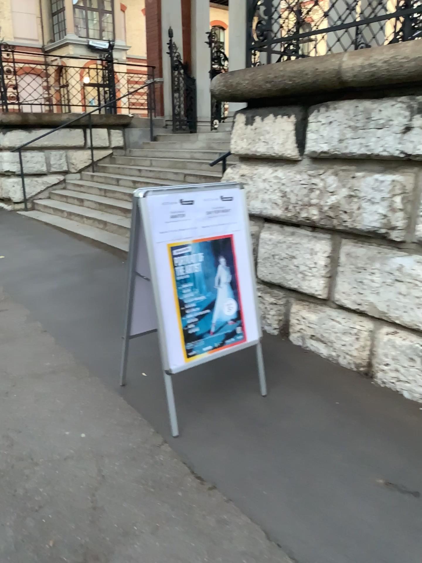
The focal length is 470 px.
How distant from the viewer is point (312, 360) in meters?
3.03

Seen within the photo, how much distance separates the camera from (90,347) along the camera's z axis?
316cm

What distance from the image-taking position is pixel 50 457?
211 centimetres

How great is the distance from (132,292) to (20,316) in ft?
5.30

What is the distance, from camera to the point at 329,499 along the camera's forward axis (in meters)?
1.90

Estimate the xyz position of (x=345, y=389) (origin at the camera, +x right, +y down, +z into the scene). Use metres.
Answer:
(0.78, 0.65, 2.69)

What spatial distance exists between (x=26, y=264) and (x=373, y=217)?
355 cm

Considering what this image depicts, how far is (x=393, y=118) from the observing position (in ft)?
8.26

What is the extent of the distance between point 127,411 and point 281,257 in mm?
1505

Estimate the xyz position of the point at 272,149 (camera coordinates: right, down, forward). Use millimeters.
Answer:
(431, -868, 3232)

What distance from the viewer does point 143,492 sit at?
75.7 inches

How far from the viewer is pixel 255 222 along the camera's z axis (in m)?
3.46

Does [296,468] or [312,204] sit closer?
[296,468]

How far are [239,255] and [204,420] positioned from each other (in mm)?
865

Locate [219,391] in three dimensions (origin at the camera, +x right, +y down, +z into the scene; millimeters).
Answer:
(55, 658, 2652)

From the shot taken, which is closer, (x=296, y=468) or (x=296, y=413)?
(x=296, y=468)

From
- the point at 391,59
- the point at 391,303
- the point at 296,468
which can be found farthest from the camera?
the point at 391,303

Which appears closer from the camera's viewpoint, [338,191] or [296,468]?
[296,468]

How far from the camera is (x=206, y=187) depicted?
7.82 ft

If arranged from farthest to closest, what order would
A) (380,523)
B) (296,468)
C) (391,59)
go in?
(391,59), (296,468), (380,523)

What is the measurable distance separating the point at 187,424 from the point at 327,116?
198cm

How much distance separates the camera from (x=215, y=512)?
1829mm

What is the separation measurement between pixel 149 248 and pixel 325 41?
5.84ft
